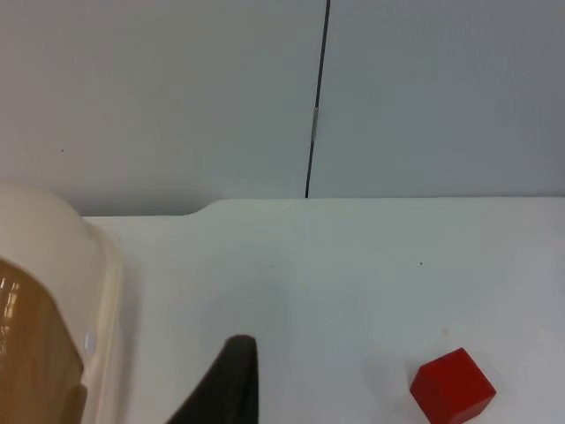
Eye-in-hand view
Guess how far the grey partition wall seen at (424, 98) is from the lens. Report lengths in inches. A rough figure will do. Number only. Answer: 23
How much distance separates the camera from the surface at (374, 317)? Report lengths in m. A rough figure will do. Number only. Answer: 0.58
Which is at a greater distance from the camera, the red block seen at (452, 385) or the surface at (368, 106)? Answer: surface at (368, 106)
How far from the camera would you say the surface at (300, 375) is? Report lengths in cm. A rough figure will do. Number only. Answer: 53
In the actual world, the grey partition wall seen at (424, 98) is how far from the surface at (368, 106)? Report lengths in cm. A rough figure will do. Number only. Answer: 6
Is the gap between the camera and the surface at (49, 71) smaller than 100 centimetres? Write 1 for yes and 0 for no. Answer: 1
